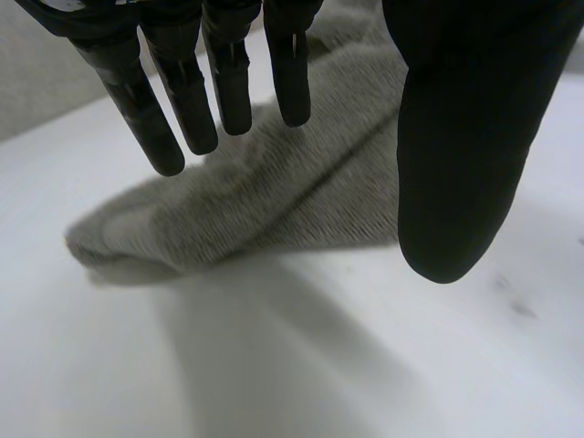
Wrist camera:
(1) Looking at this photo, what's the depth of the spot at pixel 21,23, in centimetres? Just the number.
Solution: 51.9
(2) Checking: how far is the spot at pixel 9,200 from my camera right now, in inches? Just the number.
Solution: 16.6
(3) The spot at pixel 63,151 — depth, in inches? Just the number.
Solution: 19.5
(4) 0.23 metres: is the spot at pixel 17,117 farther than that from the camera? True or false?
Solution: True.
